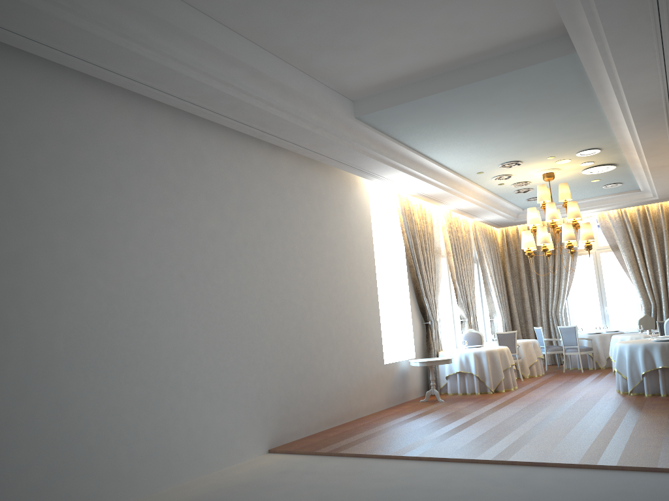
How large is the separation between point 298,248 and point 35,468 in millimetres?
4626

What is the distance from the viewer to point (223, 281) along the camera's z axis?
709 cm

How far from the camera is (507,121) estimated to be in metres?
8.67

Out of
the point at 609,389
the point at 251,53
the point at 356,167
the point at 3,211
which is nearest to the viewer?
the point at 3,211

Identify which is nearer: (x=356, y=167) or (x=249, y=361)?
(x=249, y=361)

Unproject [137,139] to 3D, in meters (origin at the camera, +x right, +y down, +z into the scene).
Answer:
(-2.13, -1.20, 6.26)

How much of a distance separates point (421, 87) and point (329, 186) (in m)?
2.64

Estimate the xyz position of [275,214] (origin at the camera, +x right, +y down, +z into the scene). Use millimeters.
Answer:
(-838, -504, 8208)

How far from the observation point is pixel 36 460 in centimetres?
484

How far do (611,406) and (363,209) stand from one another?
5087mm

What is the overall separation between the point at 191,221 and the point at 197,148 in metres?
0.94

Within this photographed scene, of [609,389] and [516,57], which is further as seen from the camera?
[609,389]

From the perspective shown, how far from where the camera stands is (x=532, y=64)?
6787mm

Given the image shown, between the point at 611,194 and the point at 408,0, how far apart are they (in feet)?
36.6

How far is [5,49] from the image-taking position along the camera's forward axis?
5124mm

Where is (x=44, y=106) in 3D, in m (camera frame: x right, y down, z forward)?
(-2.69, -1.34, 5.37)

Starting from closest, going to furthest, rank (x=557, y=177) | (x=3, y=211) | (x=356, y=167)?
(x=3, y=211) → (x=356, y=167) → (x=557, y=177)

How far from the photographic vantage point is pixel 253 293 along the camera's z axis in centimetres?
756

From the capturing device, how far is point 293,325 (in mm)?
8199

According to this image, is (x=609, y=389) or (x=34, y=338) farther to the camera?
(x=609, y=389)

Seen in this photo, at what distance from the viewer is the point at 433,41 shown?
6.51 meters

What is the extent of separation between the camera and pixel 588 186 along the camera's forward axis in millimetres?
13715

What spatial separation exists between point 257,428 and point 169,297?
6.93 ft
